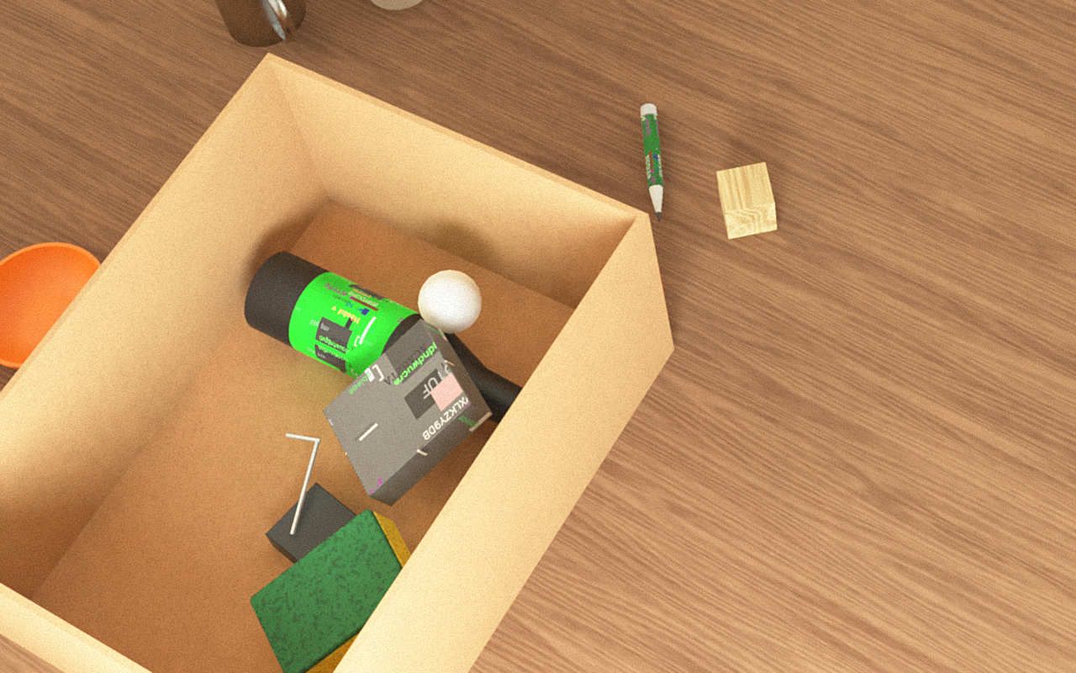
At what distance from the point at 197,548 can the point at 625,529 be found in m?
0.294

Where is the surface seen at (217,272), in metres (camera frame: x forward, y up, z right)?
(1.392, 0.045, -0.225)

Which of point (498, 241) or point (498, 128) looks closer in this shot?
point (498, 241)

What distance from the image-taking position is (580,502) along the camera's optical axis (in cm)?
133.0

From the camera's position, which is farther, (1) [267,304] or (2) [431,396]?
(1) [267,304]

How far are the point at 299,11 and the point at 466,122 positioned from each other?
0.178 metres

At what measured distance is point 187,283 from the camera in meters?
1.364

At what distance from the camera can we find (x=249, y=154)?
136.7 centimetres

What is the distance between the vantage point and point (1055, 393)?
131.7cm

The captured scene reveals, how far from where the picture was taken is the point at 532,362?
4.550 ft

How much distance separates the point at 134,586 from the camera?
1347mm

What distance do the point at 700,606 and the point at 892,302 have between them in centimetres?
25.9

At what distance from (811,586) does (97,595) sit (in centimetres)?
48.1

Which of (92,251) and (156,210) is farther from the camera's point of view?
(92,251)

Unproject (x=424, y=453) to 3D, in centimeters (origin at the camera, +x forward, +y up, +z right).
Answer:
(127.8, -7.5, -7.3)

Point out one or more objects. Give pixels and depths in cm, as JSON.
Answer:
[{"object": "box", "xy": [406, 413], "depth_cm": 128.9}, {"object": "cube", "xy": [746, 200], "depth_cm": 138.9}]

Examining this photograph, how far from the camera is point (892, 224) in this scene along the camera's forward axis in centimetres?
140.2

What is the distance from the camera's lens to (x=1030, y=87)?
4.731 feet
